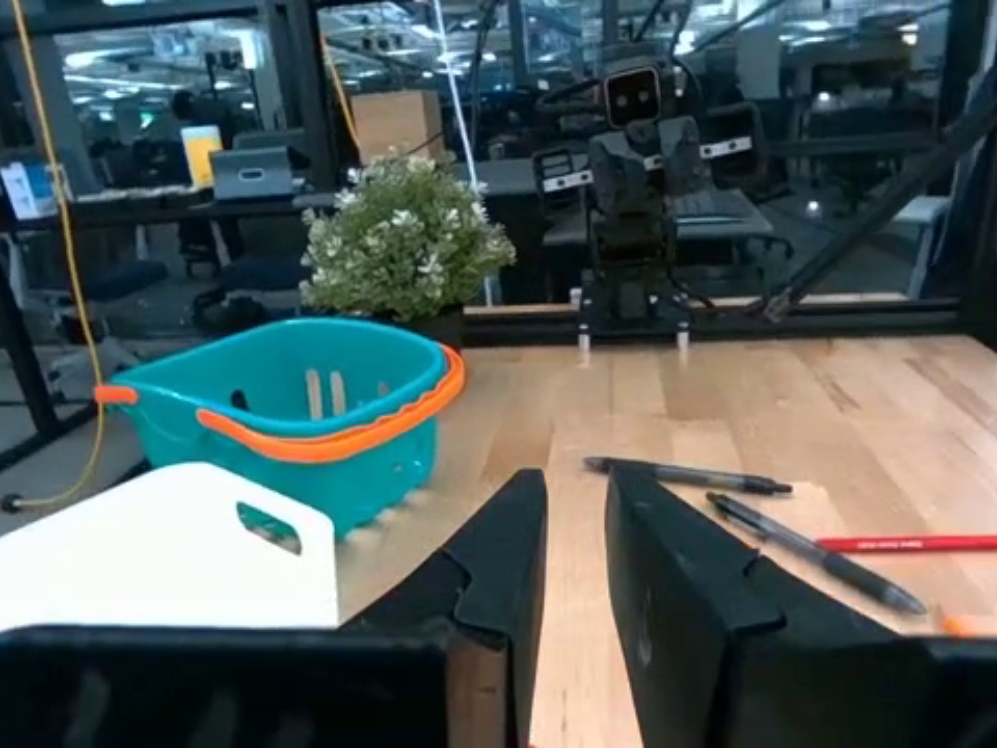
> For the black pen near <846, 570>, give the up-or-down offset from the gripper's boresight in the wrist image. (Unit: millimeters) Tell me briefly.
Roughly 159 millimeters down.
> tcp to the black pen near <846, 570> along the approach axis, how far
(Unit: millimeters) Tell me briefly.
203 millimeters.
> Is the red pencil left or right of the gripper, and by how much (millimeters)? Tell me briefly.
Best guess: 209 millimeters right.
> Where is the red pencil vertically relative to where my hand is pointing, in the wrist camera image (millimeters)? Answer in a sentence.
Go 159 millimeters down.
